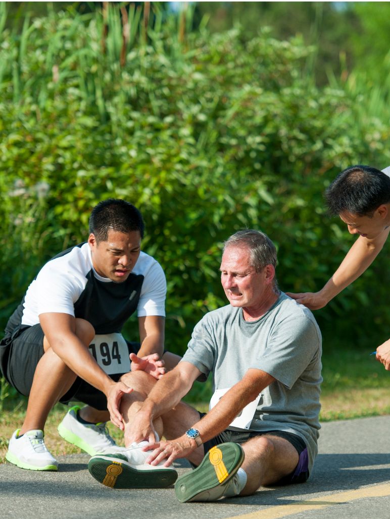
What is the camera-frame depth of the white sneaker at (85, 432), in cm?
989.8
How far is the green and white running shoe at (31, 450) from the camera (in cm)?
914.8
